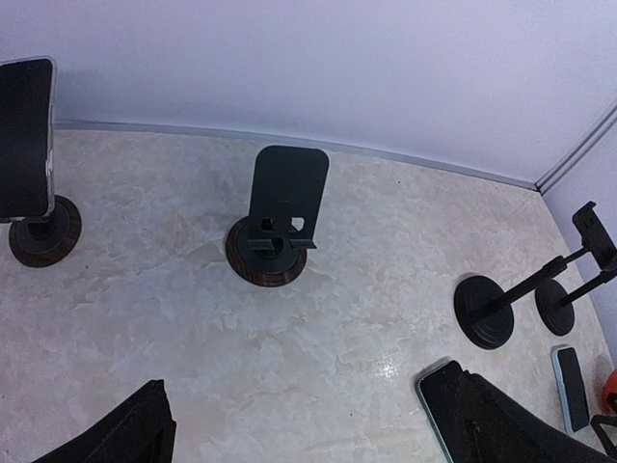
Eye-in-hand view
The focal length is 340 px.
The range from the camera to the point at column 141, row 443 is 7.5cm.
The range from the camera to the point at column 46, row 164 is 23.6cm.
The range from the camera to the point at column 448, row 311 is 42.4cm.
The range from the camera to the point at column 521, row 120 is 57.2cm.
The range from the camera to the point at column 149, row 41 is 35.3cm.
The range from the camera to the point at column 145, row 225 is 35.4cm.
